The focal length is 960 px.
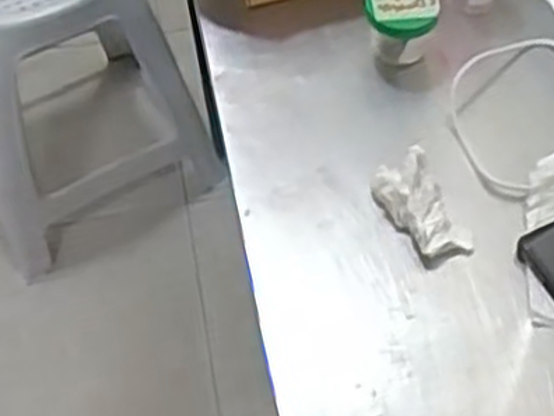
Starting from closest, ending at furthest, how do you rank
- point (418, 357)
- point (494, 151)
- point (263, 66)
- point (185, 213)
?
point (418, 357)
point (494, 151)
point (263, 66)
point (185, 213)

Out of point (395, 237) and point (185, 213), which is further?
point (185, 213)

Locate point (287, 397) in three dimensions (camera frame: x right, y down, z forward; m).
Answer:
(0.007, 0.103, 0.535)

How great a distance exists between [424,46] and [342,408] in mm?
272

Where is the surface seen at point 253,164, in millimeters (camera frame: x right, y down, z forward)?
(-14, -29, 632)

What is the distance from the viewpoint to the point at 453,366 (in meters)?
0.542

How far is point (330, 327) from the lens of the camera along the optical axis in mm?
561

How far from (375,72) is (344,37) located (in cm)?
4.1

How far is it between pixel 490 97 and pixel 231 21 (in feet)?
0.647

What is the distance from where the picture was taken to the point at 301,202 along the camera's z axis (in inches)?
24.09

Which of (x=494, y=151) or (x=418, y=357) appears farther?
(x=494, y=151)

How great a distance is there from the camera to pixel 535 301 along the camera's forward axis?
56.1 centimetres

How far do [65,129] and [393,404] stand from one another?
1.235 metres

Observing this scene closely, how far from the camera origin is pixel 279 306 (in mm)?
572

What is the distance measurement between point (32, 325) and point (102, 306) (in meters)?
0.106

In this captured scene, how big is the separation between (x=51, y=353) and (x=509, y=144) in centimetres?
99.3

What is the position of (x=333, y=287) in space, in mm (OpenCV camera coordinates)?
(34, 47, 577)

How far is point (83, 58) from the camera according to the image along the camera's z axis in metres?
1.720

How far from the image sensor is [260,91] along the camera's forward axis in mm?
669

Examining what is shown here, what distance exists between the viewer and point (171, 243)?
1.499 meters

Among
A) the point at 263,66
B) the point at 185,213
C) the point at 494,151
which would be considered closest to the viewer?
the point at 494,151

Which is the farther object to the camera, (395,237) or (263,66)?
(263,66)

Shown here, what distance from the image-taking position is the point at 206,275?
145.9 cm
